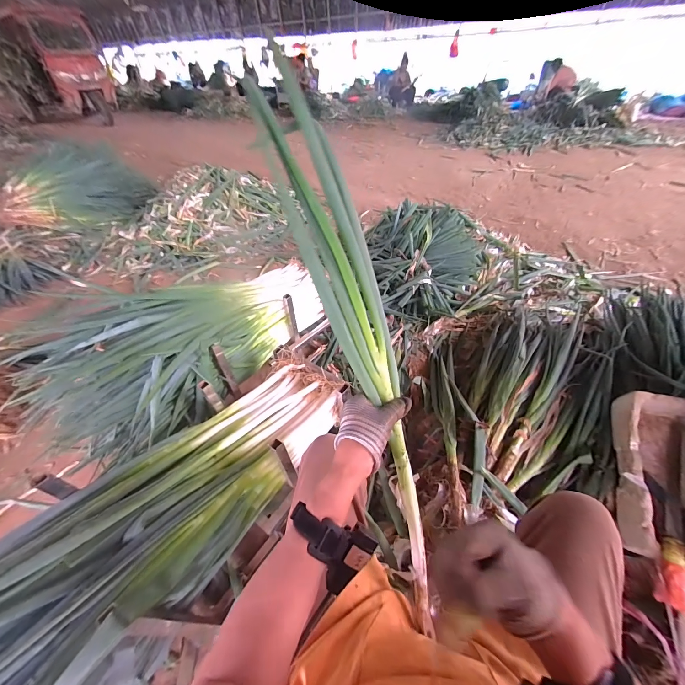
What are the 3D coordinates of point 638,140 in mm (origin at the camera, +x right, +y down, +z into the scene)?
(1653, -1127, 1640)

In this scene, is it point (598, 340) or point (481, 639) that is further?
point (598, 340)

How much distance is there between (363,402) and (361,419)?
0.093 feet

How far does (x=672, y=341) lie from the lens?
27.59 inches

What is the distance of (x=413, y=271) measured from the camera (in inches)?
54.82

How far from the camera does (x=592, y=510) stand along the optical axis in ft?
1.406

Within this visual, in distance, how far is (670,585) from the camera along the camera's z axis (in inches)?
20.92

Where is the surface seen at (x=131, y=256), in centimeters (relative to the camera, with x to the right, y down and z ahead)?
(-140.7, -57.5, 196.0)

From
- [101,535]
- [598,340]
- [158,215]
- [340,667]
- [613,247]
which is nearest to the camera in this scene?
[340,667]

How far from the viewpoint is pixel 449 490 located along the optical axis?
2.379 ft

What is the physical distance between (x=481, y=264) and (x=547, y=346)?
518 mm

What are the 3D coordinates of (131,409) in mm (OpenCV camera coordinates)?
(-538, 172, 749)

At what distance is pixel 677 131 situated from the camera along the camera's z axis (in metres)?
1.545

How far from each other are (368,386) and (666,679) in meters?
0.738

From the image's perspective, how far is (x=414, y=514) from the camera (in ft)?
1.329

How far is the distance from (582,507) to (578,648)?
0.230 m

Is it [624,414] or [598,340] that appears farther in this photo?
[598,340]

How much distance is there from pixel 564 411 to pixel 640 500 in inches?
9.72

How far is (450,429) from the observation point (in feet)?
2.917

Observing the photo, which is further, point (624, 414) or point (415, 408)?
point (415, 408)

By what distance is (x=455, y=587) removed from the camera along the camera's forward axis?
25.0cm

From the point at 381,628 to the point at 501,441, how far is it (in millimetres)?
598

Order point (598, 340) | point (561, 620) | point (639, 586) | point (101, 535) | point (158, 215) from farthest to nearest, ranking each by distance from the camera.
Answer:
point (158, 215) > point (598, 340) > point (639, 586) > point (101, 535) > point (561, 620)
